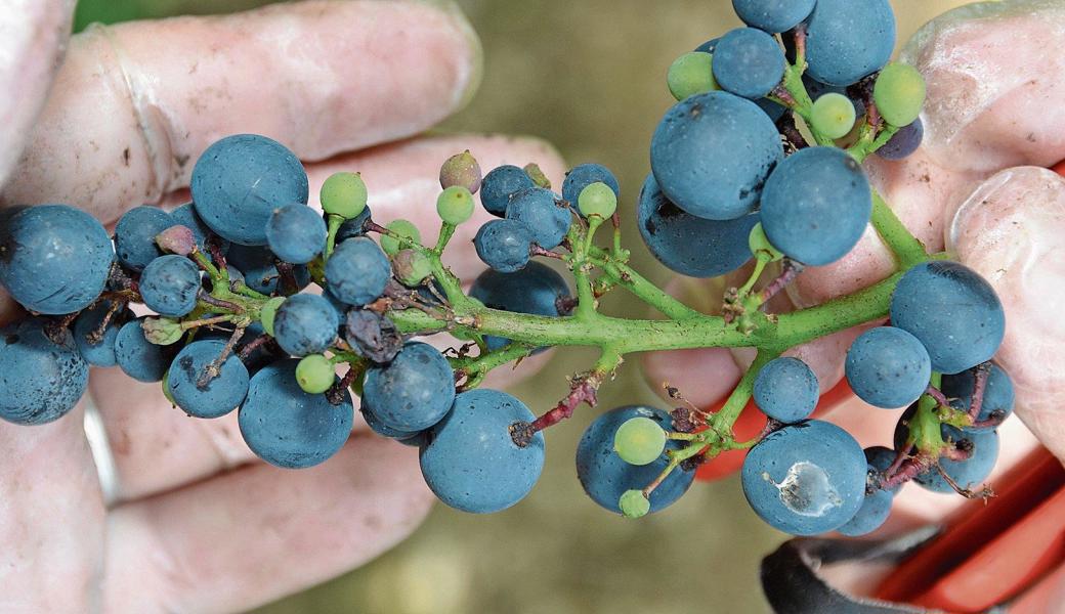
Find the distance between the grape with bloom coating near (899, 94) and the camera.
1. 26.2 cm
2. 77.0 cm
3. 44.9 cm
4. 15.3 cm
4. 15.3 cm
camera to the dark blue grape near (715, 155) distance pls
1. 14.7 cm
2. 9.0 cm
1. 14.7 cm
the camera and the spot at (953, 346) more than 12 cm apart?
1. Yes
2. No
1. Yes
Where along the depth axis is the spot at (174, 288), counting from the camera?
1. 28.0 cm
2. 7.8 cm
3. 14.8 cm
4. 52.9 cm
3. 14.8 cm
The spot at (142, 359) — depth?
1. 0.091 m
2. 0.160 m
2. 0.160 m
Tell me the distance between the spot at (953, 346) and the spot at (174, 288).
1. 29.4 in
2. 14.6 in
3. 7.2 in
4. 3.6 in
4. 3.6 in
